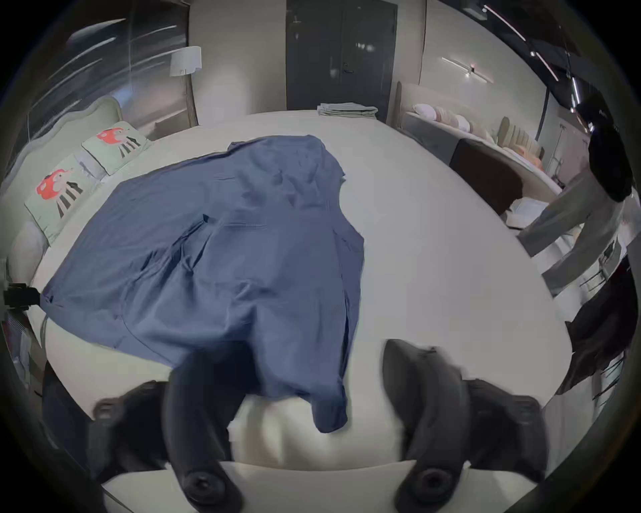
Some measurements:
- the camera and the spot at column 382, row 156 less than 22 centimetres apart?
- nope
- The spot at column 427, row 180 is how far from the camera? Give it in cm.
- Looks like 32.4 centimetres.
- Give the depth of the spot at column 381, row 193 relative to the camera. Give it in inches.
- Maybe 10.6 inches.
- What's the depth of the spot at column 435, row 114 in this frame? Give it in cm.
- Estimated at 165.2 centimetres.
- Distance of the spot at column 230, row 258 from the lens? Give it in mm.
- Somewhere near 176 millimetres.
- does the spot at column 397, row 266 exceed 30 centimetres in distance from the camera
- nope
